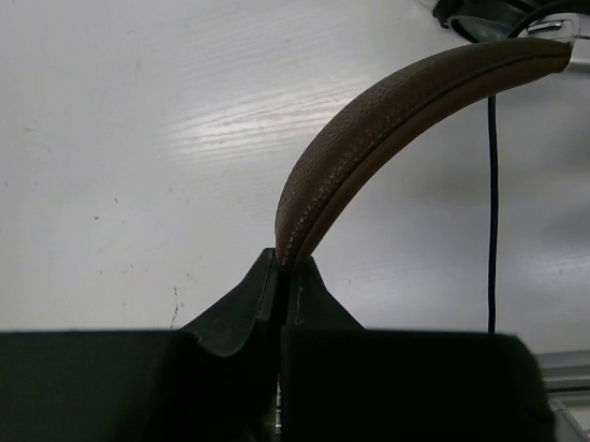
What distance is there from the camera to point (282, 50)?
0.300 metres

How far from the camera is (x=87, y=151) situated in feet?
1.149

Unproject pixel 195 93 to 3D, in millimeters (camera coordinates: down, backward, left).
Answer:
(-97, -320, 75)

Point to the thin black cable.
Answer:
(492,231)

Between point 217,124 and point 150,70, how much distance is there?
67 mm

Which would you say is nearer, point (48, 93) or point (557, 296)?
point (557, 296)

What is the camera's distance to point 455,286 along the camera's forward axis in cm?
31.5

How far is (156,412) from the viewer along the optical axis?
0.036 metres

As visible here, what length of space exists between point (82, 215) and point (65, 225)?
0.067 ft

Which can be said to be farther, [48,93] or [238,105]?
[48,93]

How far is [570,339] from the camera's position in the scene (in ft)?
1.006

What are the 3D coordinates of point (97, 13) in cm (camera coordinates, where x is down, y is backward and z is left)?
(-15.9, -32.1, 15.2)

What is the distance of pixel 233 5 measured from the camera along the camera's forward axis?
0.981ft

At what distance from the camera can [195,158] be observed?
0.332 m

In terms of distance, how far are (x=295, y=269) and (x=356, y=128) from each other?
0.139 feet

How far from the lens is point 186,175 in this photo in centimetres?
33.7

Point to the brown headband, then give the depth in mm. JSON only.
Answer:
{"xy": [370, 134], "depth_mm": 107}

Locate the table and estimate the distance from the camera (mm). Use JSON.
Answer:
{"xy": [123, 113], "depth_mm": 335}

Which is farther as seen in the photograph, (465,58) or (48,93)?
(48,93)

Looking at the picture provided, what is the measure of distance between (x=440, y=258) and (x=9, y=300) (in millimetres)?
393
